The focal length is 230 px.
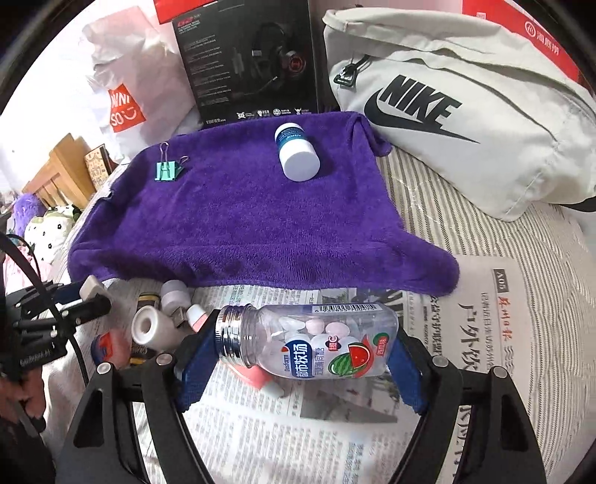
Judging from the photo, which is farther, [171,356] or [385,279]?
[385,279]

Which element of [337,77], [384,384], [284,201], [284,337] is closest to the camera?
[284,337]

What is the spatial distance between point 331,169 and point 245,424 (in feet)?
0.772

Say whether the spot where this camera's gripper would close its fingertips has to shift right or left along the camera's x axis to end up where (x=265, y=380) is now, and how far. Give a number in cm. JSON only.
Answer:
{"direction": "left", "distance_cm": 2.3}

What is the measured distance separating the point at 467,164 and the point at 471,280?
113mm

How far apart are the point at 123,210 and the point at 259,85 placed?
0.266 m

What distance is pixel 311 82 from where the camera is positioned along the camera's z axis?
0.859 feet

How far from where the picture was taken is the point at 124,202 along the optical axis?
235 mm

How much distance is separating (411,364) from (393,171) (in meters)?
0.212

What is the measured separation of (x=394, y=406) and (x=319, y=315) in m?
0.082

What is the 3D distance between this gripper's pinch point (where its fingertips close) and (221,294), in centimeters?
7.2

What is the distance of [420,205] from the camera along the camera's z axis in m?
0.195

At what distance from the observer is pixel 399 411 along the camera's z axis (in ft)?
0.344

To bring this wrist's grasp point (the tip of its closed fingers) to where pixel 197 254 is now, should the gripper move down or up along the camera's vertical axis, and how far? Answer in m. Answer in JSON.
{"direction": "up", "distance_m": 0.036}

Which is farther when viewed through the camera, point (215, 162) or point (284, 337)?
point (215, 162)

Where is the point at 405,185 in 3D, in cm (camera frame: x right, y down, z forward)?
(10.6, -7.0, 21.3)

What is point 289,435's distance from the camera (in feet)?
0.343

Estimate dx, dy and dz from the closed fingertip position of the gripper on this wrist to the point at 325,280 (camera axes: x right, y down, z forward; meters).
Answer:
(0.014, -0.019, 0.020)

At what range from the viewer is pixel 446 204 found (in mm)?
194

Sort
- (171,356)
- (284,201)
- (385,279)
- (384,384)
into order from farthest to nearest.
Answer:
1. (284,201)
2. (385,279)
3. (384,384)
4. (171,356)

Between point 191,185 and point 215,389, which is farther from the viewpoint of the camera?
point 191,185

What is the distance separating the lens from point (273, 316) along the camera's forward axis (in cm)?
9.7

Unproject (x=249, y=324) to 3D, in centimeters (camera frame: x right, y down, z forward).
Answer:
(-2.4, 3.1, 9.5)

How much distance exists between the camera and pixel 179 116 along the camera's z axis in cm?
30.4

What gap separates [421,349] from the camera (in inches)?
3.08

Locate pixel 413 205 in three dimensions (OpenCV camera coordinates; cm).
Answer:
(10.5, -4.5, 19.7)

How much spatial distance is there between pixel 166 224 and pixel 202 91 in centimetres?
24.8
